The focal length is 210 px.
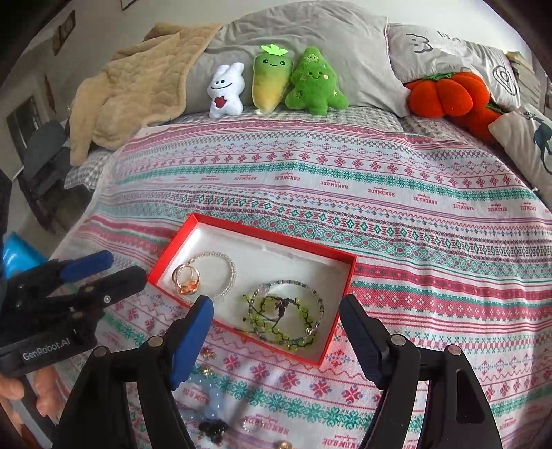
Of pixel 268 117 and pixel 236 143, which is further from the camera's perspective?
pixel 268 117

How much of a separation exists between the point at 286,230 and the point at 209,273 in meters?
0.100

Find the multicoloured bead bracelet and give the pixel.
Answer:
(311, 290)

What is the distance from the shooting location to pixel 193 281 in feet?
0.640

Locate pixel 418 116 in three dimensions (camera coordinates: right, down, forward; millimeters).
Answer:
(459, -407, 484)

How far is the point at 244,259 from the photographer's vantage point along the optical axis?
0.206 m

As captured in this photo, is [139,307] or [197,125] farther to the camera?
[197,125]

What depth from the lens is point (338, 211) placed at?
27.3 centimetres

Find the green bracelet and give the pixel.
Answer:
(279,318)

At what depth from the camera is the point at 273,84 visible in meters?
0.458

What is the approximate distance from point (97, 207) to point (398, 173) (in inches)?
24.69

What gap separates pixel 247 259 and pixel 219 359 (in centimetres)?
10.4

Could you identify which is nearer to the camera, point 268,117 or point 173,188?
point 173,188

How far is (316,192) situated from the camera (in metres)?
0.296

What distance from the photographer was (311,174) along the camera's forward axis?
311mm

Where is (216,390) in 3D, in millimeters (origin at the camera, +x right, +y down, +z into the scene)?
(-57, 139, 161)

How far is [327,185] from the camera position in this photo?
30.0cm

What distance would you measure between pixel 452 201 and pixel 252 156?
1.135 feet

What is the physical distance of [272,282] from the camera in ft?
0.621
